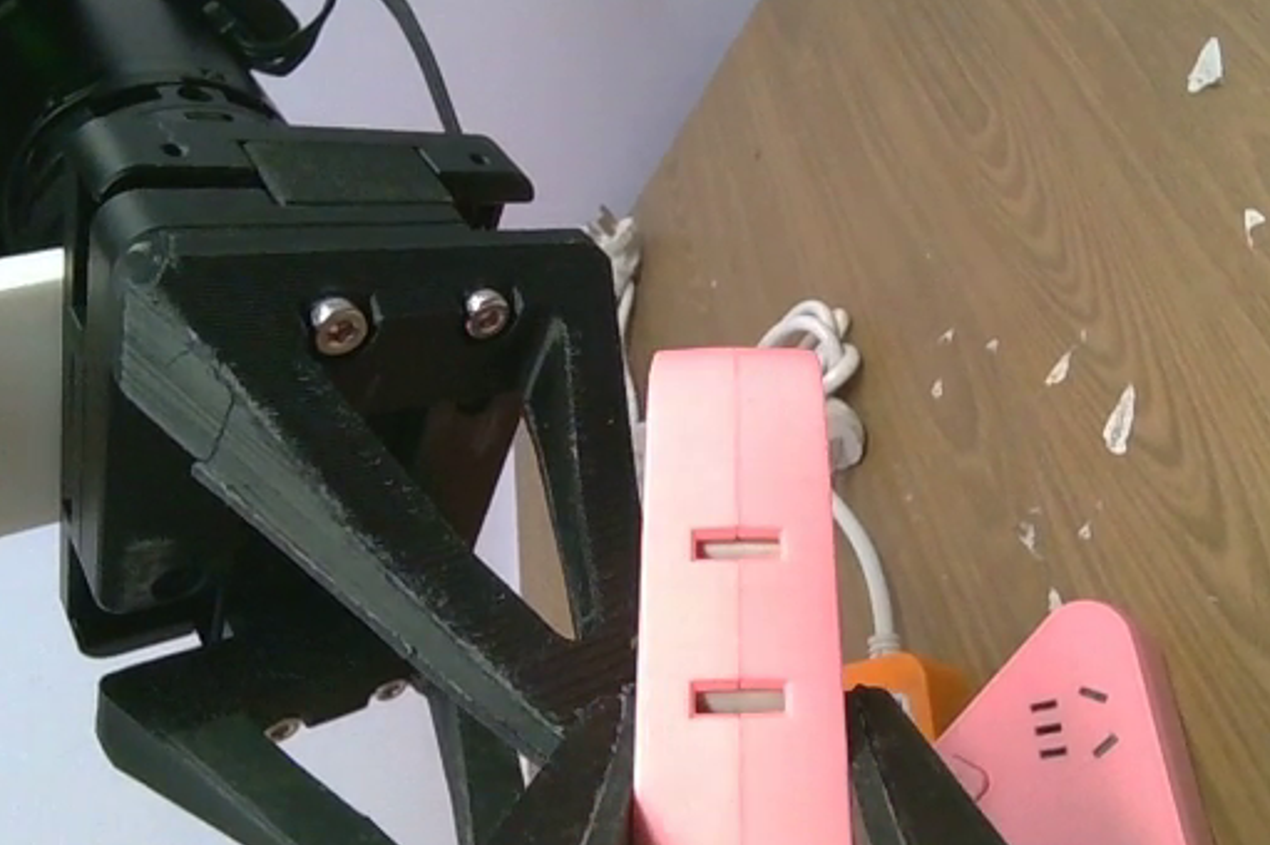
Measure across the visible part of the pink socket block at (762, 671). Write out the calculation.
True size ≈ 1.5 cm
Opposite edges: (639, 671), (838, 671)
Size in pixels = 838 - 639 = 199 px
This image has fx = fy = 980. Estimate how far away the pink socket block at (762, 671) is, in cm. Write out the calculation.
Distance = focal length * true size / size in pixels = 980 * 1.5 / 199 = 7.4 cm
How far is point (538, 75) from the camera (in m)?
0.691
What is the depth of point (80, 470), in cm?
14.1
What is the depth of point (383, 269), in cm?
12.7
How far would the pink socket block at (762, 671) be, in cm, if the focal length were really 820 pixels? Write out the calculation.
Distance = focal length * true size / size in pixels = 820 * 1.5 / 199 = 6.2 cm
